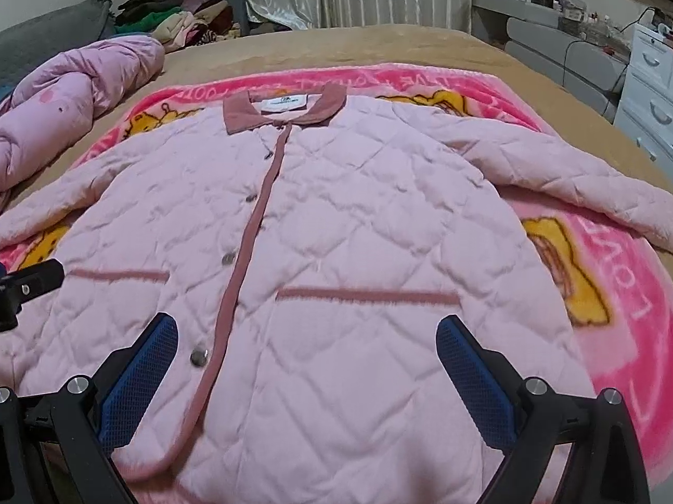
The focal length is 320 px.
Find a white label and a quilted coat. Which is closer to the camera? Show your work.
White label: pixel (287, 103), depth ≈ 57.0 cm
Quilted coat: pixel (308, 250), depth ≈ 28.0 cm
Comparison: 28.0 < 57.0
Answer: quilted coat
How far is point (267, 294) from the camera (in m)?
0.247
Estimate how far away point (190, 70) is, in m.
1.117
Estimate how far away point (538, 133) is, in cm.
38.1
